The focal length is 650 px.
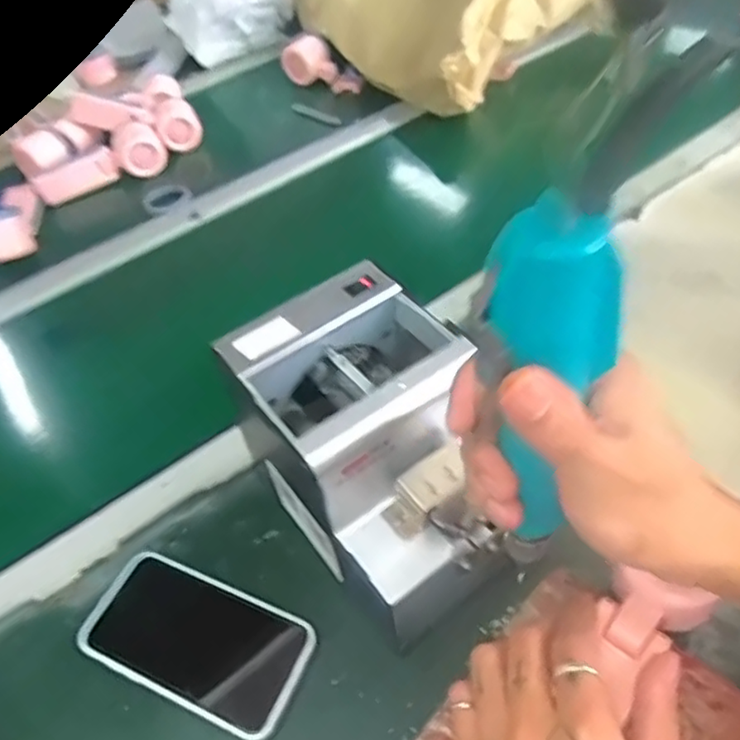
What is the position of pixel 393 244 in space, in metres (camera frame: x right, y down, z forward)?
(0.034, -0.178, 0.927)

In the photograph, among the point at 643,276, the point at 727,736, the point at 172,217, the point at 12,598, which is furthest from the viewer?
the point at 172,217

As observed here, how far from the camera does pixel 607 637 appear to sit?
1.137 feet

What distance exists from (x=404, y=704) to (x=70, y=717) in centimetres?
20.7

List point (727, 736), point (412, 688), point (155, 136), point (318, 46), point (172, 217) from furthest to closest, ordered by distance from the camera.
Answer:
1. point (318, 46)
2. point (155, 136)
3. point (172, 217)
4. point (412, 688)
5. point (727, 736)

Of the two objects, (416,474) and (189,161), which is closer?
(416,474)

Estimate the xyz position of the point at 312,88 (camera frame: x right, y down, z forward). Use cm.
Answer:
(-9.0, -44.3, 102.4)

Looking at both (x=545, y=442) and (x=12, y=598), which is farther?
(x=12, y=598)

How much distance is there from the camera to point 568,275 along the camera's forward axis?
216mm

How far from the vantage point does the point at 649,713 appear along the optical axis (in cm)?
30.3

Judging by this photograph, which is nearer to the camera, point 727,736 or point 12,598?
point 727,736

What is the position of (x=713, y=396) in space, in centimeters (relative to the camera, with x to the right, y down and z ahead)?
(27.0, 2.0, 51.2)

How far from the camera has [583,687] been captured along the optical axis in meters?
0.295

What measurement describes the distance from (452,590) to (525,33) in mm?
774

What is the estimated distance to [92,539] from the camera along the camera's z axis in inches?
19.11

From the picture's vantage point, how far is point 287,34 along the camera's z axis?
105.4 cm

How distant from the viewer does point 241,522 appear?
48.6 centimetres

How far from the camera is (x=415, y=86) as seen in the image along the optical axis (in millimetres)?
864

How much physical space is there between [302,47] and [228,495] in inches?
28.87

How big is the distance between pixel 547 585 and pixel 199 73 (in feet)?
3.331

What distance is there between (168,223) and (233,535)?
1.464 feet

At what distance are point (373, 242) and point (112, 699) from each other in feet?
2.182

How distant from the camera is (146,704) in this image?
402mm
